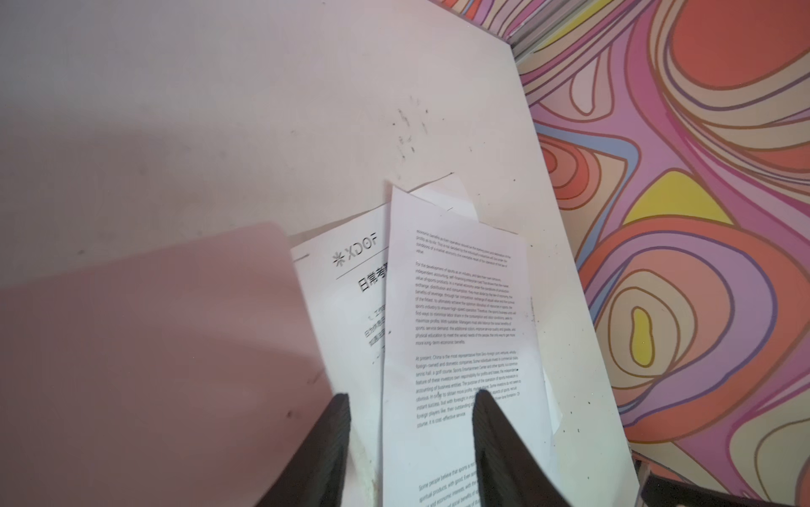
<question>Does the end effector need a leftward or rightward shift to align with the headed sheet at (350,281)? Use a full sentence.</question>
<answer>Aligning the TCP with the headed sheet at (350,281) requires a shift to the left.</answer>
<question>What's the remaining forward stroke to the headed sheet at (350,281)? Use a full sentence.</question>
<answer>In the gripper's forward direction, the gap from the tips to the headed sheet at (350,281) measures 11.1 cm.</answer>
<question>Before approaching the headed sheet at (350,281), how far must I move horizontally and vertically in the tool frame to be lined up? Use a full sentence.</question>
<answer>The in-plane displacement from the gripper axis to the headed sheet at (350,281) amounts to 3.9 cm to the left and 2.3 cm down.</answer>
